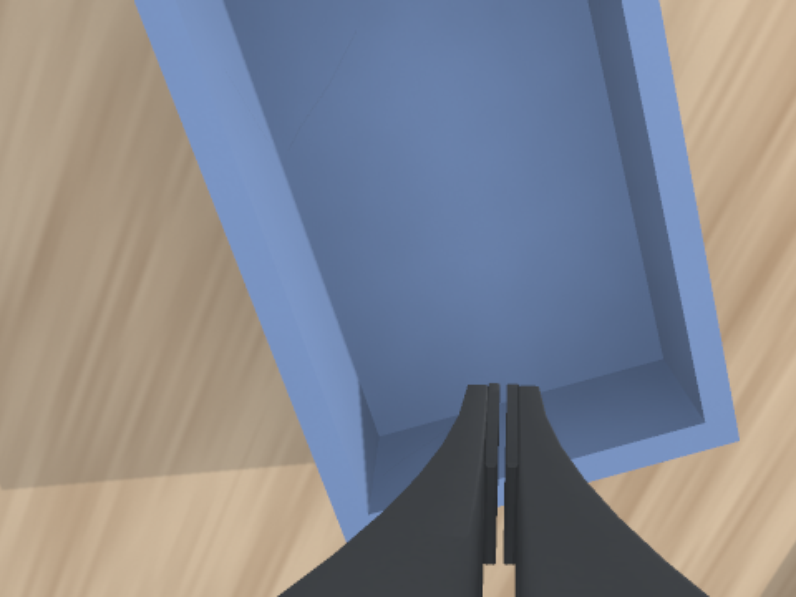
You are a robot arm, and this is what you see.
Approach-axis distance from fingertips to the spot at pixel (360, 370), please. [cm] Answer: 7.9 cm
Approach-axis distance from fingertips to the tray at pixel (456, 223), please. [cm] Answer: 8.8 cm
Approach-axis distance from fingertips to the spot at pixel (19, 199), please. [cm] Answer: 8.4 cm
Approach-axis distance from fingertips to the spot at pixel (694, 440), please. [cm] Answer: 5.2 cm
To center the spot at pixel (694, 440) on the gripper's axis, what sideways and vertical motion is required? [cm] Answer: right 3.8 cm; down 4.5 cm
